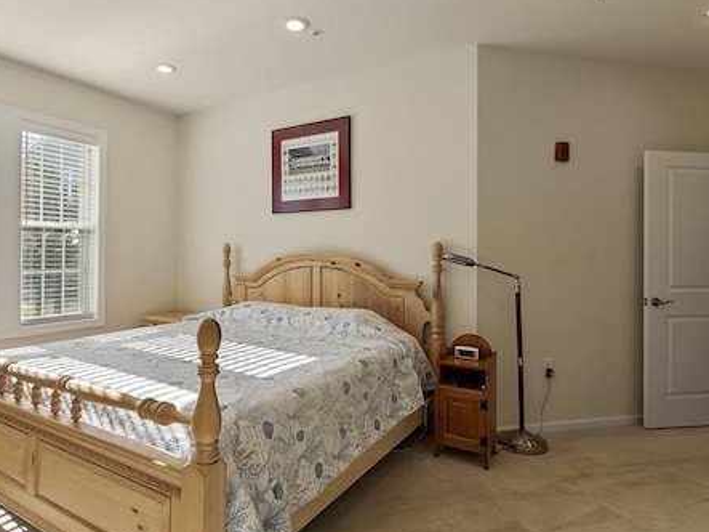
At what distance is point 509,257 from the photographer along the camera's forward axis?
10.2 feet

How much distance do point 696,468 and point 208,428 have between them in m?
2.86

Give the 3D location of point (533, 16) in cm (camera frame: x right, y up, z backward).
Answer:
(105, 147, -267)

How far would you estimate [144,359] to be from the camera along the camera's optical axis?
7.23 ft

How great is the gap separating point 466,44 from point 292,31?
117 cm

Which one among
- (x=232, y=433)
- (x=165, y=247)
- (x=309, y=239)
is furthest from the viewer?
(x=165, y=247)

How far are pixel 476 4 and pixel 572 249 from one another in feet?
5.77

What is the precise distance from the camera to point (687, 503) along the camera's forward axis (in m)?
2.33

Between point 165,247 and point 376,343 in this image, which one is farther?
point 165,247

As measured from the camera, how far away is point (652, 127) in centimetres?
341

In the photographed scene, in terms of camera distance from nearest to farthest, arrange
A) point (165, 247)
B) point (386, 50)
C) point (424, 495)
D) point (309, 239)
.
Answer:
1. point (424, 495)
2. point (386, 50)
3. point (309, 239)
4. point (165, 247)

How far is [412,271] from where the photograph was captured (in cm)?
323

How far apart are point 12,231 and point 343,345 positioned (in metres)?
2.65

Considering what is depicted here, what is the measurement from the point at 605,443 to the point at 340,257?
85.3 inches

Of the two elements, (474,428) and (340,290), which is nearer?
(474,428)

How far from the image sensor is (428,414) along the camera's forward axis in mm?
3090

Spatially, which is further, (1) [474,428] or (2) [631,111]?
(2) [631,111]

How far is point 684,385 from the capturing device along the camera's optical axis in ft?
11.1

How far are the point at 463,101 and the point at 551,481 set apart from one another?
2.36 meters

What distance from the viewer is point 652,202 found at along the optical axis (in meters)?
3.26

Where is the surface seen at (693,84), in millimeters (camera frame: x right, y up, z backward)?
(2537, 1369, -3493)

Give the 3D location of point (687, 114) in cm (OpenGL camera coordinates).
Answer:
(249, 114, -350)

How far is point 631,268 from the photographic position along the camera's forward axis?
337 cm
